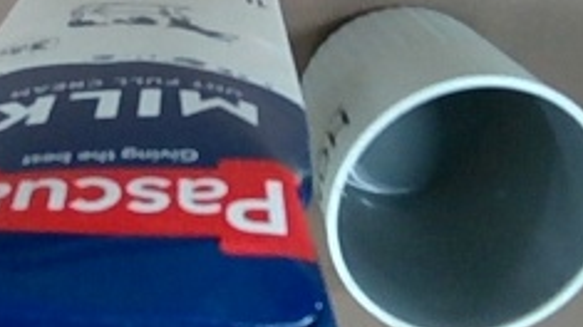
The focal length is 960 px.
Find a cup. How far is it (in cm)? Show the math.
Pixel: (470, 204)
Edge pixels: (332, 35), (556, 310)
Size in the image = sqrt((556 - 332)^2 + (310 - 35)^2) = 355 px
Physical size ≈ 11.6 cm
Depth = focal length * physical size / size in the image = 960 * 11.6 / 355 = 31.4 cm
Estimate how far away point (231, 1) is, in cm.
26.2
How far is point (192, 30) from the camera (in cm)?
22.3
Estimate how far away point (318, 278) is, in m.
0.128
